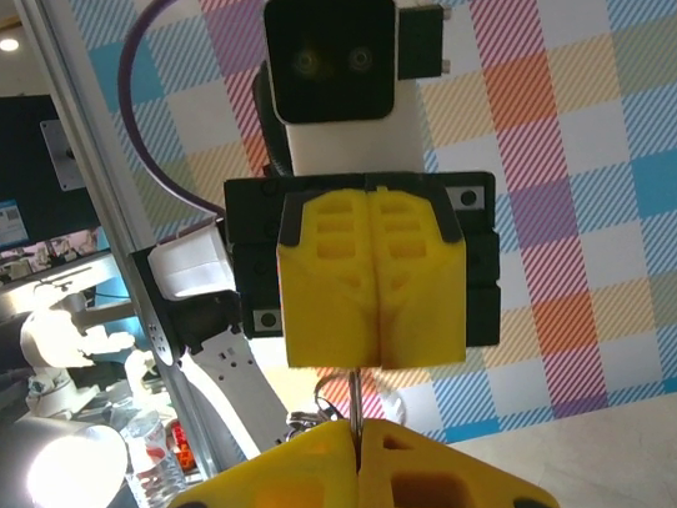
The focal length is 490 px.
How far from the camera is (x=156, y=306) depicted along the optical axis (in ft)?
1.547

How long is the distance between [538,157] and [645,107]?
15.5cm

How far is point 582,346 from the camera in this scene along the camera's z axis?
74.3cm

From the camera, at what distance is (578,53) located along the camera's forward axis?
0.652 metres

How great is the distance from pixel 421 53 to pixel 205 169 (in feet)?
1.992

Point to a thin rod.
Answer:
(355, 393)

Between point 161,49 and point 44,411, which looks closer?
point 161,49

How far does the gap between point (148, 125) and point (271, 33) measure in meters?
0.622

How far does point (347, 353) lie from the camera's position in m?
0.109

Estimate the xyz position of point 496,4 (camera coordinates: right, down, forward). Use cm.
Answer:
(20.9, -33.0, 64.5)

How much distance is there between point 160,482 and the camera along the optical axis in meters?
0.702

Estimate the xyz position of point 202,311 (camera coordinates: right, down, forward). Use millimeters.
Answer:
(-137, 58, 499)

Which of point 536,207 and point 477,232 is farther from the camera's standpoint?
point 536,207

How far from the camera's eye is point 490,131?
0.681 meters

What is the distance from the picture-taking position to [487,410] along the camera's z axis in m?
0.778

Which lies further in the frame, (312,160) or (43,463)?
(43,463)

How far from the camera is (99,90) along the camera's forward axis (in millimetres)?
710

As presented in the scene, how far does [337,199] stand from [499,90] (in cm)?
59.0
